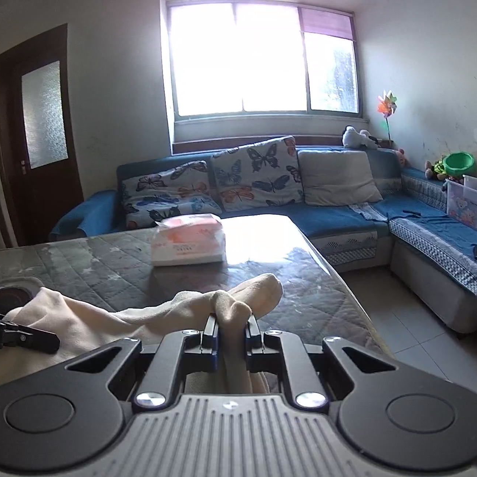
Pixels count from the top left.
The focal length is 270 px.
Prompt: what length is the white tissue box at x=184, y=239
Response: It's 11.8 cm long.

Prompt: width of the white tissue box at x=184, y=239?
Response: The white tissue box at x=184, y=239: about 8.1 cm.

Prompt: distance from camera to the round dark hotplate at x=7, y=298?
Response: 37.8 cm.

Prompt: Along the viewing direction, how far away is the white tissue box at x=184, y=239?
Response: Its depth is about 43.0 cm.

